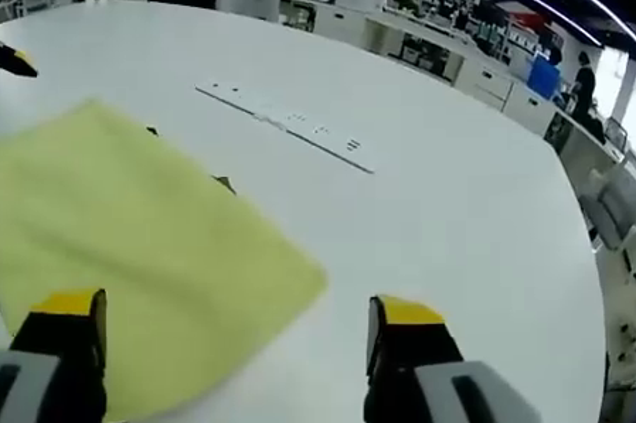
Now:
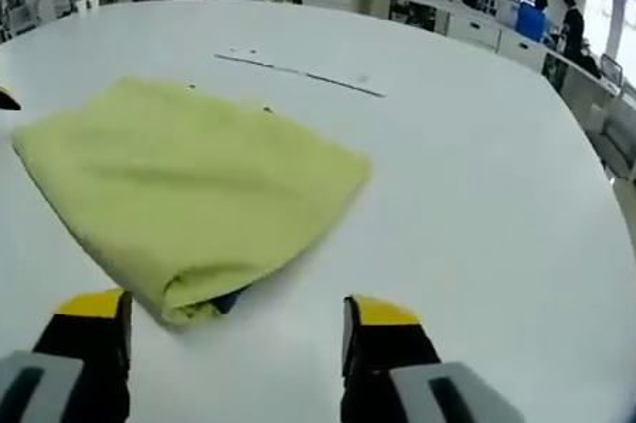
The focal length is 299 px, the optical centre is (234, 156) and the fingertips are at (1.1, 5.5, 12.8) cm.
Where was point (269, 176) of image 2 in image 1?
[199, 281]
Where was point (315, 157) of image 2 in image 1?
[261, 261]
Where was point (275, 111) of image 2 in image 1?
[233, 183]
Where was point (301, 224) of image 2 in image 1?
[227, 347]
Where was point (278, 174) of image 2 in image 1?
[210, 281]
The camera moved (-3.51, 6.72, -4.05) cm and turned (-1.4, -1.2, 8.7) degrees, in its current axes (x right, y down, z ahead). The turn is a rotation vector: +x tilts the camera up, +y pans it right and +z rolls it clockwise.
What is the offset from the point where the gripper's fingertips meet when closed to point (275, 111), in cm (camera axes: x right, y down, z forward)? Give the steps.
In image 1: (233, 183)
Lens distortion: small
With the camera's turn undone = (233, 183) rotated by (1.4, 1.2, -8.7) degrees = (243, 175)
Parallax in y = 175 - 111 = 64 px
Pixels from centre = 175 - 156 = 19 px
Depth = (focal length × move down - pixels from centre × move ahead) / parallax = (299 × 6.72 - 19 × (-4.05)) / 64 = (2009.28 - (-76.95)) / 64 = 2086.23 / 64 = 32.6 cm
Right of the camera ≈ 4.6 cm
Down from the camera ≈ -5.1 cm
From the fingertips = (right, down, depth) - fingertips = (4.6, -5.1, 32.6) - (1.1, 5.5, 12.8) = (3.5, -10.6, 19.8) cm
Would closing now pinch that exact spot? no
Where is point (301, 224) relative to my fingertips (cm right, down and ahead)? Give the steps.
In image 1: (227, 347)
Lens distortion: too large to triangulate
Depth ≈ 19.3 cm
Right of the camera ≈ 4.5 cm
Down from the camera ≈ 4.5 cm
From the fingertips = (right, down, depth) - fingertips = (4.5, 4.5, 19.3) - (1.1, 5.5, 12.8) = (3.4, -1.0, 6.5) cm
Would closing now pinch that exact spot? no
